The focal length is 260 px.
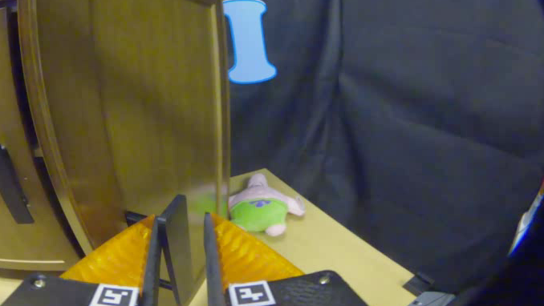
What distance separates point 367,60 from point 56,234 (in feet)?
3.640

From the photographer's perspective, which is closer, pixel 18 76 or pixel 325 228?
pixel 18 76

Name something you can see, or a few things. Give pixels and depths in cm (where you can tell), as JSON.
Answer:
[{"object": "thin dark handle", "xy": [176, 244]}, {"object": "small green-and-pink plush toy", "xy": [265, 209]}, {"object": "pale wooden floor", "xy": [306, 249], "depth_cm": 61.8}]

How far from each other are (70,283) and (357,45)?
1.098 meters

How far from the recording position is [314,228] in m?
0.691

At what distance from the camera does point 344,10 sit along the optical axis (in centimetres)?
89.3

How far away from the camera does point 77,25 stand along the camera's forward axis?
9.8 centimetres

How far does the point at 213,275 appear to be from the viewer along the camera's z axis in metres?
0.093

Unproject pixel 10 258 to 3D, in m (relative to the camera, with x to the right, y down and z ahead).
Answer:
(-0.431, 0.265, 0.251)

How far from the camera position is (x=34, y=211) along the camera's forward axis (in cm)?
24.6

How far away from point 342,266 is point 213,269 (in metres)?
0.560

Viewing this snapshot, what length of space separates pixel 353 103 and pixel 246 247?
1.024m

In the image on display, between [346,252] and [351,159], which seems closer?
[346,252]

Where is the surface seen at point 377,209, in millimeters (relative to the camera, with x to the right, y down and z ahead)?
(496, 296, 1082)

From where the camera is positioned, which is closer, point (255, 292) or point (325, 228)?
point (255, 292)

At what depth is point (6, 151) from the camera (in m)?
0.185

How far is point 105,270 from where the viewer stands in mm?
82

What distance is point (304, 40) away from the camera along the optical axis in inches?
35.15
